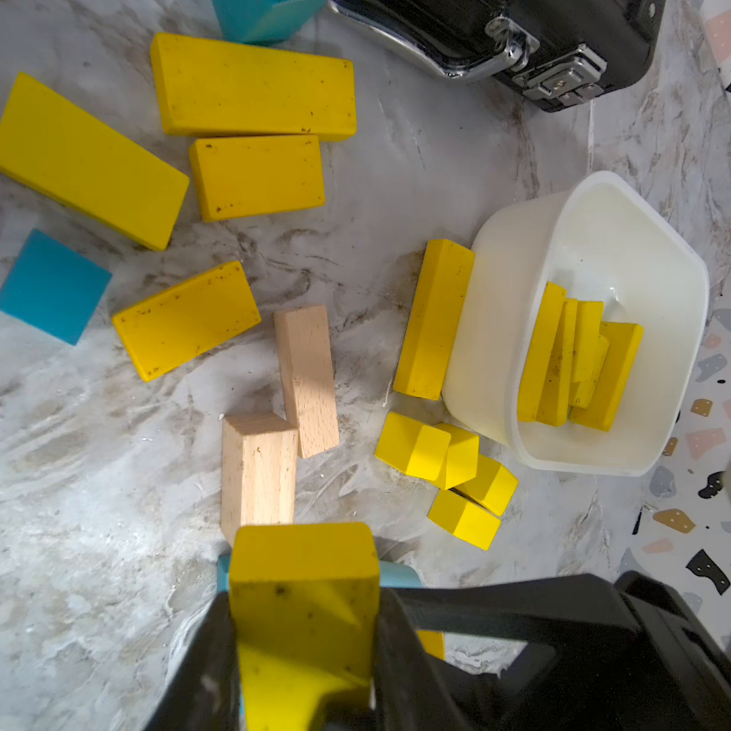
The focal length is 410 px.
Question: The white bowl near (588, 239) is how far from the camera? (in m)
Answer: The range from the camera to the white bowl near (588, 239) is 0.304 metres.

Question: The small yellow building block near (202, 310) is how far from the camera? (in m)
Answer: The range from the camera to the small yellow building block near (202, 310) is 0.178 metres.

